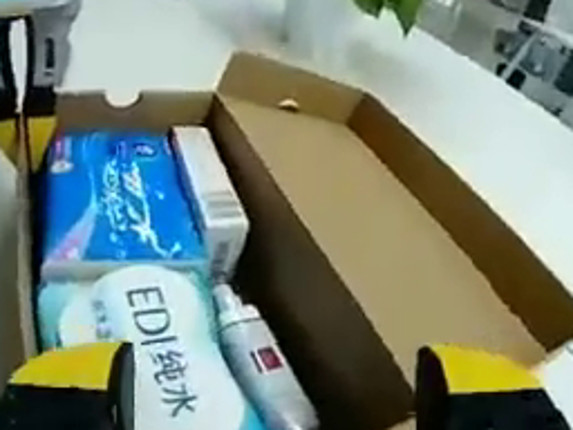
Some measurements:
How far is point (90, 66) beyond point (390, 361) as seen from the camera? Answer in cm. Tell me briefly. Roughly 33.9 cm.
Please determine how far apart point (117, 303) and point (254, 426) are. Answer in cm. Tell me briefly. 8.9 cm
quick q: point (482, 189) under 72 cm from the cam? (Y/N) Y.
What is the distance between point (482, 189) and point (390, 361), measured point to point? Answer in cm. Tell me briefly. Roughly 42.0 cm in a straight line.
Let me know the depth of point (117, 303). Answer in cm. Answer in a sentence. Its depth is about 22.2 cm.
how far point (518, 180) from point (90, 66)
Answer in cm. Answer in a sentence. The distance is about 60.2 cm.
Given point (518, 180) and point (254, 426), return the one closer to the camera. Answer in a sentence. Point (254, 426) is nearer the lens.
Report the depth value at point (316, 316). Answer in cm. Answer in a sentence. I'd estimate 25.2 cm.
